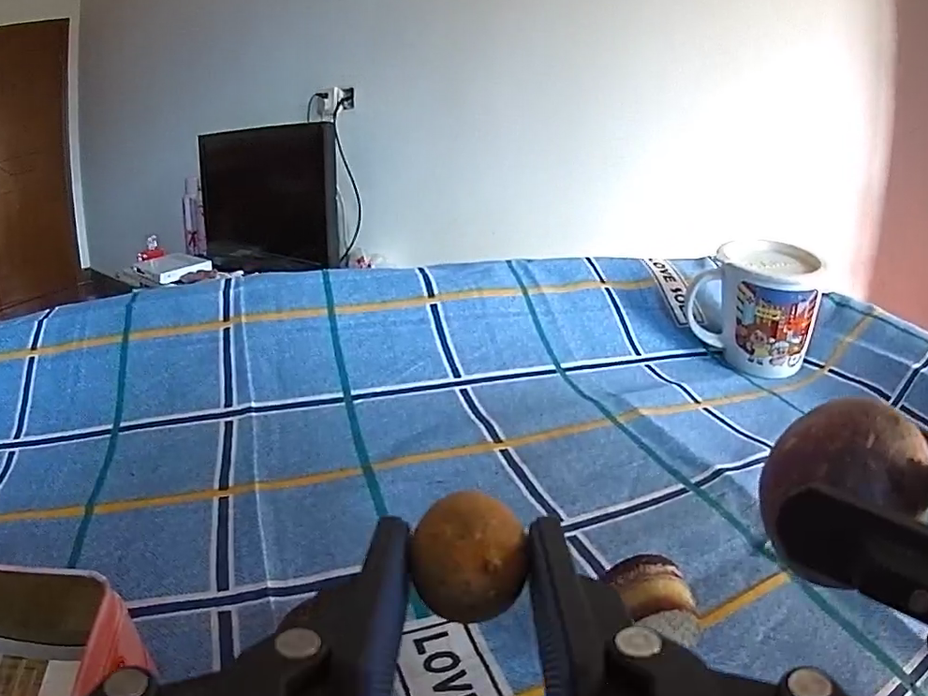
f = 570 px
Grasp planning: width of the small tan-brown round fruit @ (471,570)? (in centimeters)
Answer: 2.3 cm.
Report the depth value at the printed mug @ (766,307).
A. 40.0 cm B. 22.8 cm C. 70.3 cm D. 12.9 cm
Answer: A
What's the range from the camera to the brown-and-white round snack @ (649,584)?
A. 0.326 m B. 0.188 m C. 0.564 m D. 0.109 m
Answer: B
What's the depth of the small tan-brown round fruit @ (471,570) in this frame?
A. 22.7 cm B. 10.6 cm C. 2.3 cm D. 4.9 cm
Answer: B
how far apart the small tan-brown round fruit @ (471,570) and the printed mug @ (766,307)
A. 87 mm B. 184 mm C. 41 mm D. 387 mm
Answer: D
